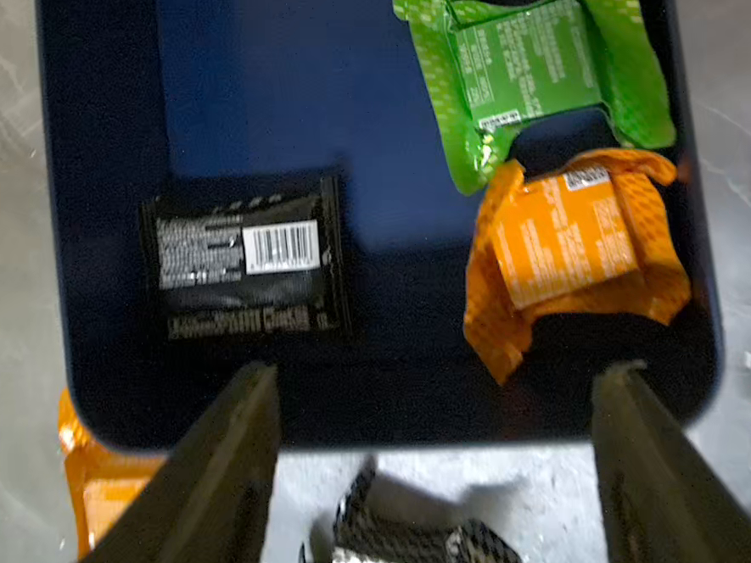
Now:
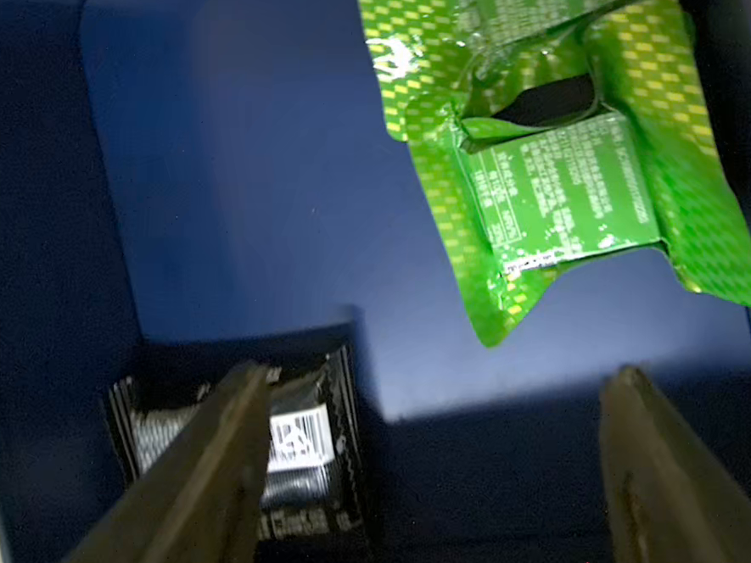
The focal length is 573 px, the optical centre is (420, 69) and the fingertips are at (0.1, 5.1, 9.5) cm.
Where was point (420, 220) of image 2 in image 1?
[413, 84]
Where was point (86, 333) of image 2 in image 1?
[131, 162]
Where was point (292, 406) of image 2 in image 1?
[289, 219]
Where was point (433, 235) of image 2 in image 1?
[424, 96]
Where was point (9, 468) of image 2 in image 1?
[72, 255]
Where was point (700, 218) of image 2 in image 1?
[633, 85]
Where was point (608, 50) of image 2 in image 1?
out of view
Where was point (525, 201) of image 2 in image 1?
[498, 69]
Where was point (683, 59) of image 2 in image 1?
out of view
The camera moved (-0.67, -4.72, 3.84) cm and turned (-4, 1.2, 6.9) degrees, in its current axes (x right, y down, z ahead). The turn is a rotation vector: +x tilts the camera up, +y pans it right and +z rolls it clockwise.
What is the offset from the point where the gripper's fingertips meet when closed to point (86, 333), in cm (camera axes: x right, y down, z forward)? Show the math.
In image 1: (131, 162)
Lens distortion: small
With the camera's turn undone = (131, 162) rotated by (4, -1.2, -6.9) degrees = (130, 157)
Parallax in y = 157 - 333 = -176 px
Pixels from centre = 157 - 69 = 88 px
Depth = (focal length · move down - pixels from centre · move ahead) / parallax = (573 · (-4.72) - 88 · 3.84) / (-176) = (-2704.56 - 337.92) / (-176) = -3042.48 / (-176) = 17.3 cm
Right of the camera ≈ -10.2 cm
Down from the camera ≈ 7.5 cm
Offset = (right, down, depth) - fingertips = (-10.2, 7.5, 17.3) - (0.1, 5.1, 9.5) = (-10.3, 2.4, 7.8) cm
Between the fingers? no
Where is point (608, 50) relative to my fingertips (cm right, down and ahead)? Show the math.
In image 1: out of view, so can't triangulate
Depth by eye ≈ 14.2 cm
Right of the camera = (x - centre x) · depth / focal length = (608 - 420) · 14.2 / 573 = 4.7 cm
Down from the camera = (y - centre y) · depth / focal length = (50 - 69) · 14.2 / 573 = -0.5 cm
Offset = (right, down, depth) - fingertips = (4.7, -0.5, 14.2) - (0.1, 5.1, 9.5) = (4.6, -5.6, 4.7) cm
Between the fingers? no
